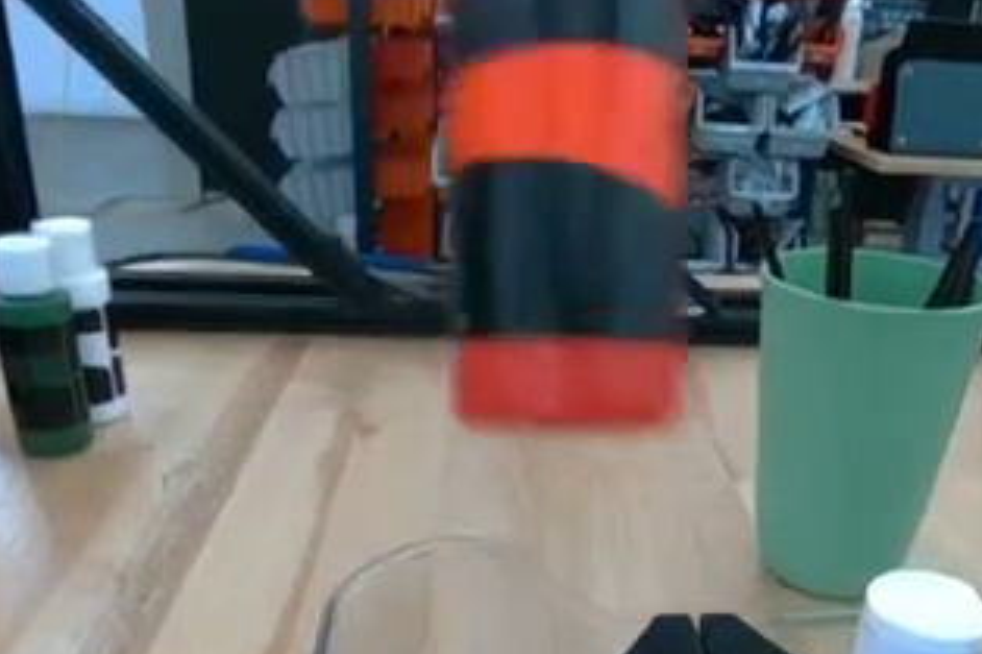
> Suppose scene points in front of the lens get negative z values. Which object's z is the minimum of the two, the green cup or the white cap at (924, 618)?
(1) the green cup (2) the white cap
(1) the green cup
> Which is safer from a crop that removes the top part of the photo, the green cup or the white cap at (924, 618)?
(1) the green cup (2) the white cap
(2) the white cap
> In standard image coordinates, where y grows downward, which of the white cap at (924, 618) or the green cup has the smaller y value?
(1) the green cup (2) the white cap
(1) the green cup
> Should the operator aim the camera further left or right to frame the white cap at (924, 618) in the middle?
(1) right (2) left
(1) right
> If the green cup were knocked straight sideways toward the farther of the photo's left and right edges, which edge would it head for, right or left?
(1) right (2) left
(2) left
